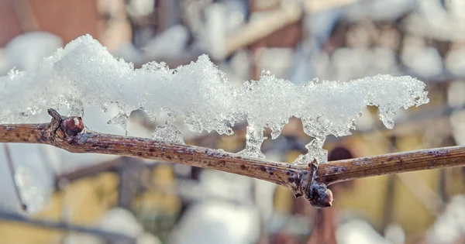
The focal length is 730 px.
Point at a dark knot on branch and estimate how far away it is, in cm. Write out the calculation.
Position in the image: (317, 190)
Endpoints: (308, 163), (322, 207)
Span in pixels = √((322 - 308)² + (207 - 163)²) = 46 px
Physical span ≈ 1.7 cm
Distance from the camera = focal length · physical span / span in pixels = 730 · 1.7 / 46 = 27.0 cm
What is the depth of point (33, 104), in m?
0.29
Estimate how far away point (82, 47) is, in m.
0.28
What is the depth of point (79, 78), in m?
0.28
